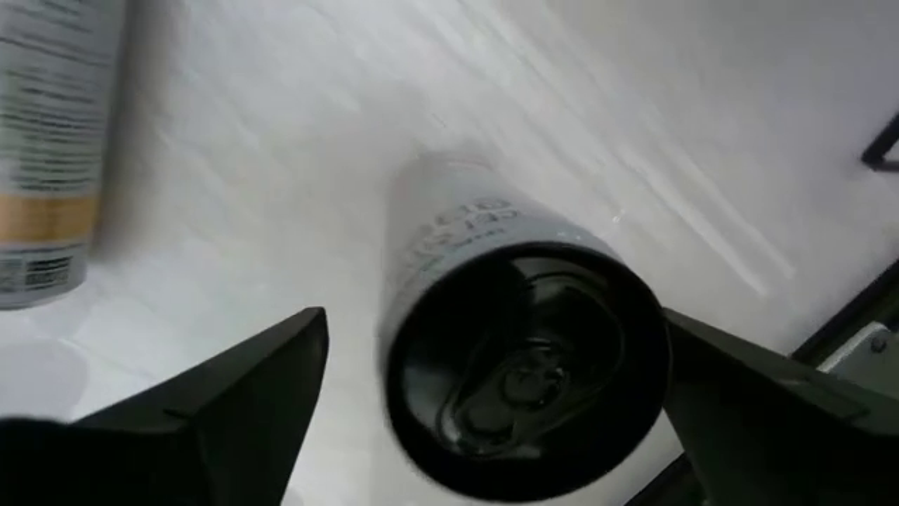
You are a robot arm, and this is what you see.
(1) If I wanted my jaws lined up with the yellow-orange label, how far would I slide sideways? Answer in a sentence.
Solution: The lateral shift required before the jaws line up with the yellow-orange label is 6.2 inches left.
(2) how much further does the gripper need to advance to be level with the can located at (61,41)
Answer in a sentence.
Solution: Looking down the gripper's axis, the fingertips are behind the can located at (61,41) by 2.6 inches.
(3) Give the two-axis move, ignoring depth, that centers the gripper on the can located at (61,41). Answer in a sentence.
Solution: You point straight at the can located at (61,41) after moving 5.4 inches left and 2.7 inches up.
(4) Distance from the jaw tips to the yellow-orange label along the approach axis? Answer in a sentence.
Solution: Measured along the approach axis, the fingertips are short of the yellow-orange label by 2.3 inches.
(5) Using the camera on my hand, how far up or down is the yellow-orange label from where I point? Answer in a sentence.
Solution: In the tool frame, the up-or-down offset from the tool line to the yellow-orange label is 0.4 inches up.
